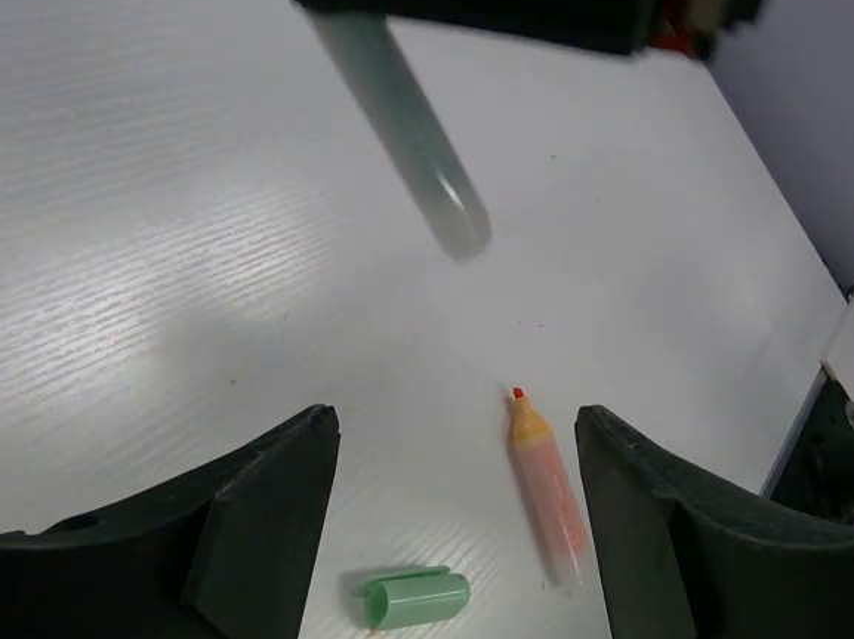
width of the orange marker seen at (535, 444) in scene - 0.021 metres.
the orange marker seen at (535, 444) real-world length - 0.106 metres.
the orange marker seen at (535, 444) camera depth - 0.295 metres.
